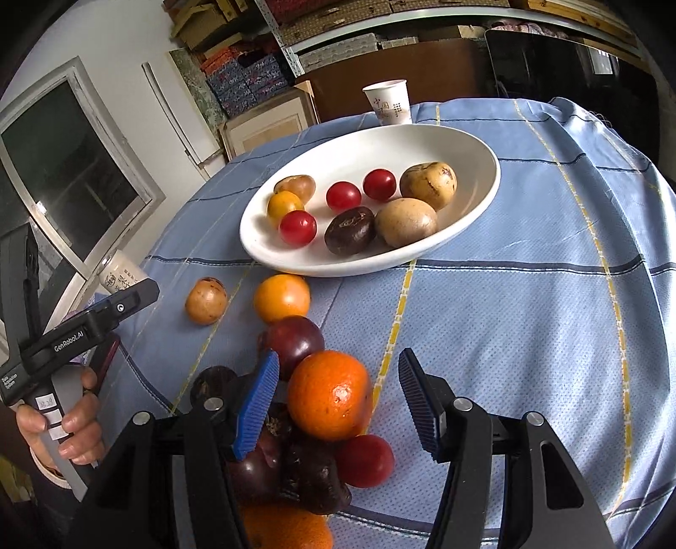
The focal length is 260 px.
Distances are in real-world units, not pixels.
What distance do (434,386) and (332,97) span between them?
1356mm

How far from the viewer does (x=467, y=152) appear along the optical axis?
0.705ft

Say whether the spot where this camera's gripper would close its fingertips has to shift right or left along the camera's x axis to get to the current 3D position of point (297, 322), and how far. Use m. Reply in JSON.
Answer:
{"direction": "left", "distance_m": 0.025}

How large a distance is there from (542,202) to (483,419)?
21.1cm

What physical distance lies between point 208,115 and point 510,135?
1.676 meters

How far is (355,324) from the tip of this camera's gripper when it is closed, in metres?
0.044

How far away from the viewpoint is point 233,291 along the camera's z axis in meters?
0.242

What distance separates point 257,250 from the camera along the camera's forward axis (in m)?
0.206

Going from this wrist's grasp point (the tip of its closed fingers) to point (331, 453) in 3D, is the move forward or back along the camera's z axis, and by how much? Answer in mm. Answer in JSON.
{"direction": "back", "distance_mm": 32}

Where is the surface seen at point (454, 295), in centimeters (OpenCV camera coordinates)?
(7.4, 0.5, 15.6)

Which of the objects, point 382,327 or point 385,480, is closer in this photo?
point 385,480

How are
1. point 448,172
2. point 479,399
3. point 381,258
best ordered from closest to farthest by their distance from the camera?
point 479,399 < point 381,258 < point 448,172

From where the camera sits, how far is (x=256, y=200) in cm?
27.7

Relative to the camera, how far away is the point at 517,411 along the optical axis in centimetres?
9.9

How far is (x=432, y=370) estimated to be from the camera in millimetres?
133

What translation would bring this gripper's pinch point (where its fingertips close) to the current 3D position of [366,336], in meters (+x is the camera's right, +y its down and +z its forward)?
(0.016, -0.006, 0.032)

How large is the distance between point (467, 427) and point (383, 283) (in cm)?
12.9

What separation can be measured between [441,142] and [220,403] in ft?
1.019

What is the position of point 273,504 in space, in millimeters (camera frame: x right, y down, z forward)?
(-29, 97, 84)

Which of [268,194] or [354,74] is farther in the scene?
[354,74]

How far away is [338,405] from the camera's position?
0.103 metres

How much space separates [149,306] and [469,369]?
1.272 feet

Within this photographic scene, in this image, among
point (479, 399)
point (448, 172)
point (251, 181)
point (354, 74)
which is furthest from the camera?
point (354, 74)

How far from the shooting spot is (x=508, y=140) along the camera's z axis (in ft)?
0.831

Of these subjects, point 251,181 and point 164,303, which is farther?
point 251,181

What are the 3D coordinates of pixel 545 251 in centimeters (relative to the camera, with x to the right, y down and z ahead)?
(15.1, -2.6, 14.6)

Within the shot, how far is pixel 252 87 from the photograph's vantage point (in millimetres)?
1132
